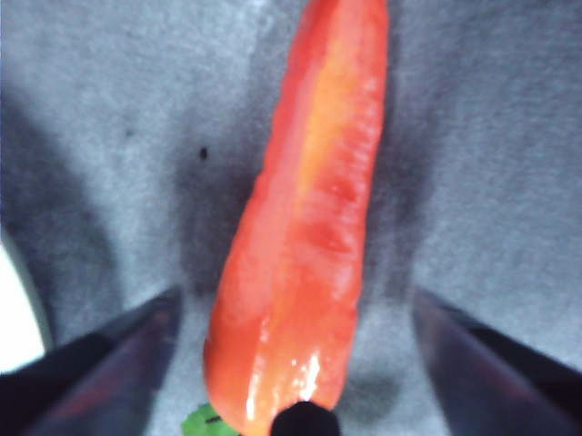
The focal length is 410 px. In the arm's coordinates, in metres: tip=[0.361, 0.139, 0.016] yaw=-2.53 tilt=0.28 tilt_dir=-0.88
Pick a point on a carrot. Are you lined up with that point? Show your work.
Carrot: pixel (305, 219)
Where the gripper would land: (297, 295)
Error right in the picture ≈ 0.002 m
Error up in the picture ≈ 0.028 m
Picture right, in the arm's axes = (cos(yaw), sin(yaw)) = (cos(-2.53), sin(-2.53)) = (-0.819, -0.574)
Picture up, in the arm's axes = (-sin(yaw), cos(yaw)) = (0.574, -0.819)
Move = error right × picture right + error up × picture up = 0.002 × (-0.819, -0.574) + 0.028 × (0.574, -0.819) = (0.014, -0.024) m
Target = tip + move = (0.361, 0.139) + (0.014, -0.024) = (0.375, 0.115) m
Distance to move = √(0.014² + (-0.024)²) = 0.028 m
Lined up (within 0.02 m)? 0.028 ≥ 0.02, so no
